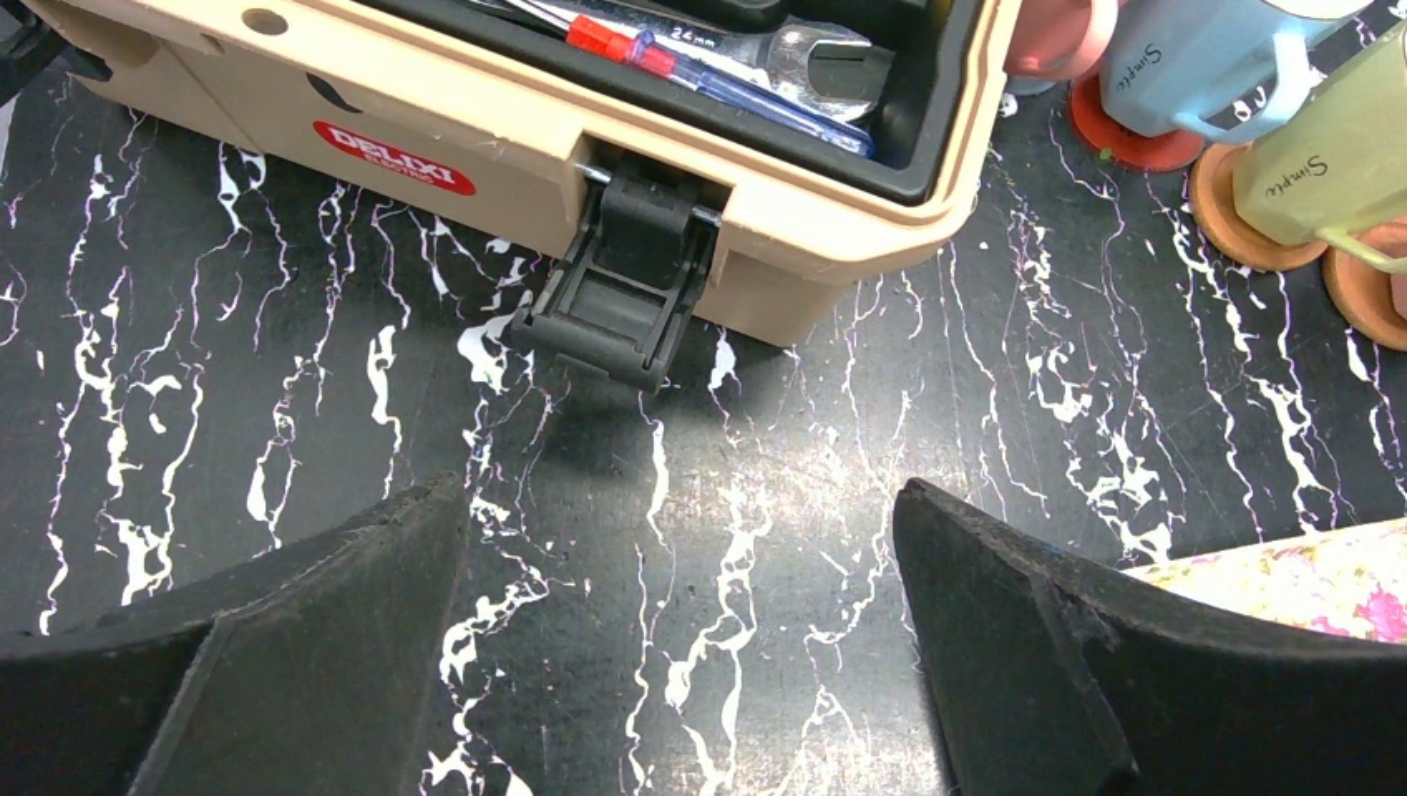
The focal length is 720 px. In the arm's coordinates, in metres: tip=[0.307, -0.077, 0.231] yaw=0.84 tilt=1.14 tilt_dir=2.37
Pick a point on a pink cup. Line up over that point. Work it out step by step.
Pink cup: pixel (1057, 40)
Going straight down, the gripper lands at: (648, 552)
Gap right in the picture ≈ 0.205 m
Gap up in the picture ≈ 0.255 m
Picture right, in the arm's axes = (cos(yaw), sin(yaw)) = (cos(0.84), sin(0.84)) = (0.667, 0.745)
Picture up, in the arm's axes = (-sin(yaw), cos(yaw)) = (-0.745, 0.667)
Move = gap right × picture right + gap up × picture up = 0.205 × (0.667, 0.745) + 0.255 × (-0.745, 0.667) = (-0.053, 0.323) m
Goal = tip + move = (0.307, -0.077) + (-0.053, 0.323) = (0.254, 0.246) m
Length of the move = √((-0.053)² + 0.323²) = 0.327 m
Already lined up (within 0.02 m)? 0.327 ≥ 0.02, so no
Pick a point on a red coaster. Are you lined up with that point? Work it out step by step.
Red coaster: pixel (1165, 153)
Going straight down, the gripper lands at: (648, 552)
Gap right in the picture ≈ 0.310 m
Gap up in the picture ≈ 0.237 m
Picture right, in the arm's axes = (cos(yaw), sin(yaw)) = (cos(0.84), sin(0.84)) = (0.667, 0.745)
Picture up, in the arm's axes = (-sin(yaw), cos(yaw)) = (-0.745, 0.667)
Move = gap right × picture right + gap up × picture up = 0.310 × (0.667, 0.745) + 0.237 × (-0.745, 0.667) = (0.030, 0.389) m
Goal = tip + move = (0.307, -0.077) + (0.030, 0.389) = (0.337, 0.312) m
Length of the move = √(0.030² + 0.389²) = 0.390 m
Lined up (within 0.02 m)? 0.390 ≥ 0.02, so no
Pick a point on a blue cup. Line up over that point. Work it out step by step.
Blue cup: pixel (1193, 50)
Going straight down, the gripper lands at: (648, 552)
Gap right in the picture ≈ 0.270 m
Gap up in the picture ≈ 0.245 m
Picture right, in the arm's axes = (cos(yaw), sin(yaw)) = (cos(0.84), sin(0.84)) = (0.667, 0.745)
Picture up, in the arm's axes = (-sin(yaw), cos(yaw)) = (-0.745, 0.667)
Move = gap right × picture right + gap up × picture up = 0.270 × (0.667, 0.745) + 0.245 × (-0.745, 0.667) = (-0.002, 0.365) m
Goal = tip + move = (0.307, -0.077) + (-0.002, 0.365) = (0.305, 0.288) m
Length of the move = √((-0.002)² + 0.365²) = 0.365 m
Already lined up (within 0.02 m)? 0.365 ≥ 0.02, so no
